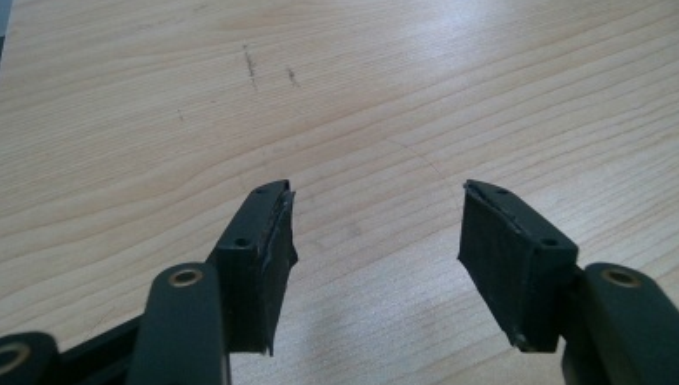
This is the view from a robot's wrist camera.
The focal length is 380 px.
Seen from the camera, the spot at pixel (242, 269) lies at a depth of 2.8 inches.
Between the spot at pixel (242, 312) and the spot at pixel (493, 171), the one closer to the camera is the spot at pixel (242, 312).
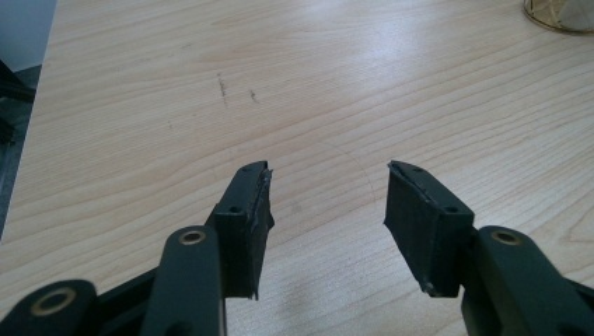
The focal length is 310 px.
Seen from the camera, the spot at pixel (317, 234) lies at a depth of 6.3 inches.
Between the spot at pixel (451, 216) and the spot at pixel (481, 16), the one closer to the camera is the spot at pixel (451, 216).
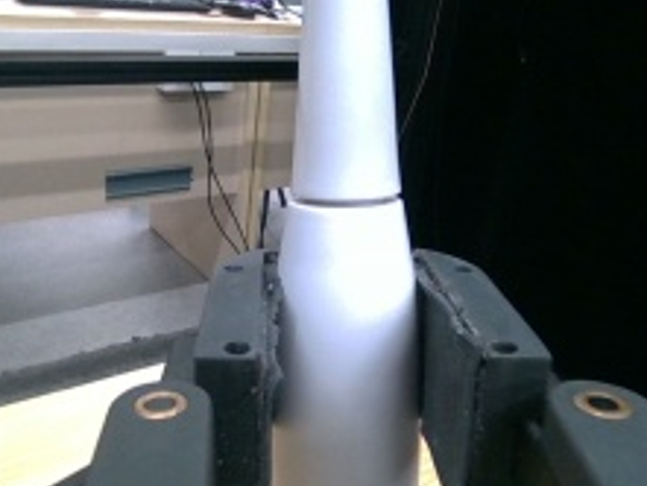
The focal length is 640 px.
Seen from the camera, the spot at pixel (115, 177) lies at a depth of 53.6 inches.
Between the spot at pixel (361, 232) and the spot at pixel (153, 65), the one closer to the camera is the spot at pixel (361, 232).
